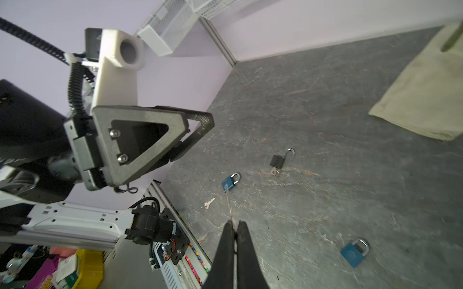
Operator: Determine whether the blue padlock at (354, 256) or the black padlock at (277, 161) is closer to the camera.
Robot: blue padlock
Operator: how big is the blue padlock at (354, 256) lengthwise
Report lengths in cm.
Robot: 4.3
